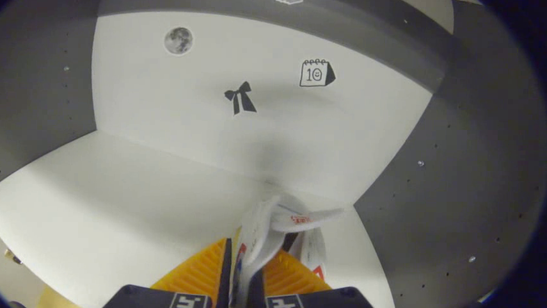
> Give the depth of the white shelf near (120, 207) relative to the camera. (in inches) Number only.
6.6
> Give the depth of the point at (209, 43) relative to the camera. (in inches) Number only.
7.7
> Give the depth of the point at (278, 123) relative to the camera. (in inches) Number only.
10.1
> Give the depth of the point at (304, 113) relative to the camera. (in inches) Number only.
9.7
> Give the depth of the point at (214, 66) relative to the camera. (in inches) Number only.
8.4
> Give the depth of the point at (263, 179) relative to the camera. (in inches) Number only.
12.5
